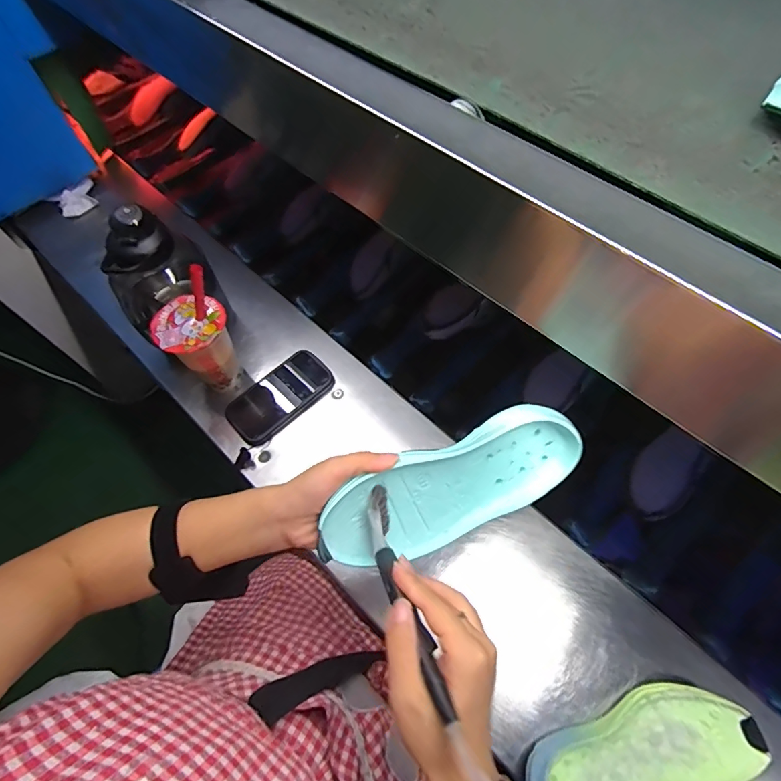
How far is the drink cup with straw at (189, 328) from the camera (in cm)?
60.4
